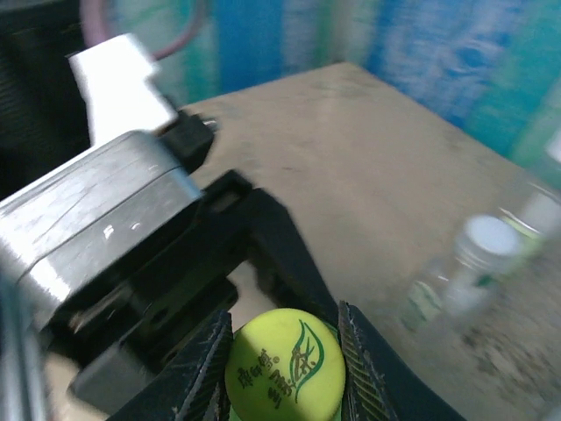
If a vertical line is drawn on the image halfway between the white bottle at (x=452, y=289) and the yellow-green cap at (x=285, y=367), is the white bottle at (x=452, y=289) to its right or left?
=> right
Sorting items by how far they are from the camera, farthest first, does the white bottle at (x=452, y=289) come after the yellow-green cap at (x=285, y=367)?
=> no
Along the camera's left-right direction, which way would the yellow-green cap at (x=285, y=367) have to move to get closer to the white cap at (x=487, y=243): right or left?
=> right
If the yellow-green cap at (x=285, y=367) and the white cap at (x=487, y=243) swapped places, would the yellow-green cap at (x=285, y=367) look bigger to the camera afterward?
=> no
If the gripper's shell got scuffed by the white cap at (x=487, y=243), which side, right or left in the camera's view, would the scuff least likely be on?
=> left
